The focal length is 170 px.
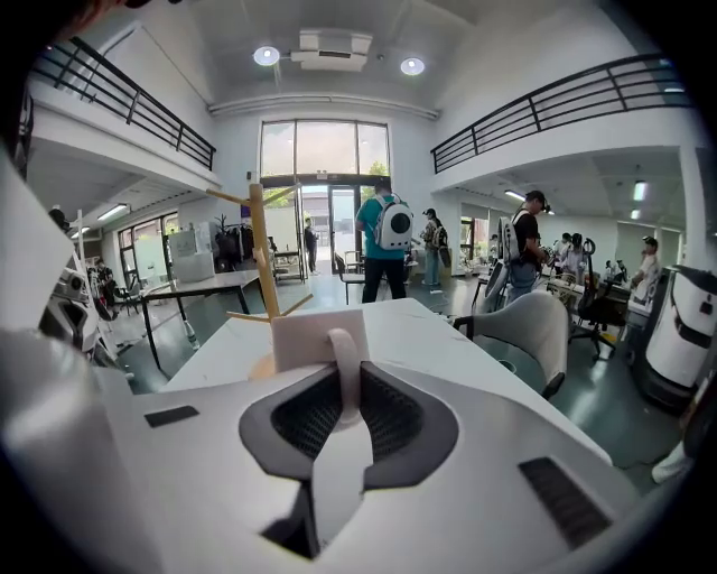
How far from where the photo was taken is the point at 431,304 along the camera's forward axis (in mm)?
2476

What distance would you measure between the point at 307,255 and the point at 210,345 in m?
4.183

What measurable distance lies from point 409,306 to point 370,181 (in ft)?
14.748

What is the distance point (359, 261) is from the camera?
4.307 meters

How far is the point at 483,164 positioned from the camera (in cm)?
249.8

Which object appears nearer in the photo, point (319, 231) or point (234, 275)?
point (234, 275)

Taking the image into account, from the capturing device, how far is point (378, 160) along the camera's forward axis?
13.094 feet

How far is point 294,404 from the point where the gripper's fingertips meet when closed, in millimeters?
47

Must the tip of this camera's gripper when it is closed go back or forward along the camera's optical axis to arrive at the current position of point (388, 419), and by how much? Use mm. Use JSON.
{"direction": "back", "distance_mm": 30}

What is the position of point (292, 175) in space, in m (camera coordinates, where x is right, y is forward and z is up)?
(-1.550, 3.660, 2.649)

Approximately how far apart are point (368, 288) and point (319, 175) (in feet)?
11.477

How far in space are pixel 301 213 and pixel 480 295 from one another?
168.92 inches

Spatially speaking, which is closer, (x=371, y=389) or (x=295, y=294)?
(x=371, y=389)

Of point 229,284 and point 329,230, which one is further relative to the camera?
point 329,230

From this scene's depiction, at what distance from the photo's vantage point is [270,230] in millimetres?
3920

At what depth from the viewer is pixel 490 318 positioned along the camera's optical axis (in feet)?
2.252

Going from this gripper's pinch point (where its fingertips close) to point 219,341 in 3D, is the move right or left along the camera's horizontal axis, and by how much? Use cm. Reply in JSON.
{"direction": "left", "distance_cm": 38.7}

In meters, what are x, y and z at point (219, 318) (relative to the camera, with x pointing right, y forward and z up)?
(-2.038, 2.099, -0.551)

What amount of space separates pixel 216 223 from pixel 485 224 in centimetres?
758.8

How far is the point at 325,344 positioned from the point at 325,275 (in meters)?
4.481

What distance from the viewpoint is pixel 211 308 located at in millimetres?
2442

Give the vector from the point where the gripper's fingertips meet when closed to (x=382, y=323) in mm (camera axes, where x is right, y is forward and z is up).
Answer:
(87, 379, -69)

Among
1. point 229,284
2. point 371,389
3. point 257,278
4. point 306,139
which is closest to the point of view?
point 371,389

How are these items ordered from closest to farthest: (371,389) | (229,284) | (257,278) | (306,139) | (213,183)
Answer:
(371,389)
(229,284)
(257,278)
(213,183)
(306,139)

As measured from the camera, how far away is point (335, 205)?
417.2 cm

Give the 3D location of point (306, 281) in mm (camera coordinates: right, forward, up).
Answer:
(-1193, 4022, 4)

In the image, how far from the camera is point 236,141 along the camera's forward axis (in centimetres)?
295.1
